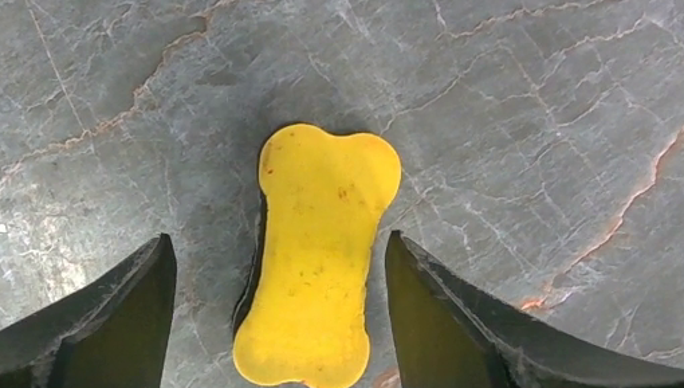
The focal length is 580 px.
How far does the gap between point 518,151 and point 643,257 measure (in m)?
0.05

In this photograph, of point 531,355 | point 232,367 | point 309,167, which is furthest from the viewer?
point 232,367

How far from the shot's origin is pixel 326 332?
15.5cm

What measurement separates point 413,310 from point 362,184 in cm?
4.4

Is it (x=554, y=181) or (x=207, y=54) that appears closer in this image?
(x=207, y=54)

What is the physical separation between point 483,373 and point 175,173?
4.42 inches

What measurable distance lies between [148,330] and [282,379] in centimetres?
5.2

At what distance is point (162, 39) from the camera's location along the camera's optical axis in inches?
6.26

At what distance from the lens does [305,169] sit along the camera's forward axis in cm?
15.0

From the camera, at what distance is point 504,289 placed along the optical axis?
18.4cm

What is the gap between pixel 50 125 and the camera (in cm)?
15.7

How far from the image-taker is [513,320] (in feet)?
0.31

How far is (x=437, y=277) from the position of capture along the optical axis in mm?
114

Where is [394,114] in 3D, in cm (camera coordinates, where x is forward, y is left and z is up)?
(17.2, -1.5, 2.3)

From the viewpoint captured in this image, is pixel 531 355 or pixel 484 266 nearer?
pixel 531 355

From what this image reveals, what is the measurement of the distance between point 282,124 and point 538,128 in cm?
7.7

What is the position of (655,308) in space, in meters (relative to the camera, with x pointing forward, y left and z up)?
(0.193, -0.098, -0.036)

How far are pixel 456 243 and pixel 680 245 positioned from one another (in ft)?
0.24

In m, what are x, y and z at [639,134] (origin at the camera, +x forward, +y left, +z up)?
(0.185, -0.090, 0.018)

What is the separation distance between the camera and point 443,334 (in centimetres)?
9.7

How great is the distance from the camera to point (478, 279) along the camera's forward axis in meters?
0.18

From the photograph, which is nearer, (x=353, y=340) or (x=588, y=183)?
(x=353, y=340)

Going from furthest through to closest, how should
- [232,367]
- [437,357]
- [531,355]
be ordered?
[232,367], [437,357], [531,355]
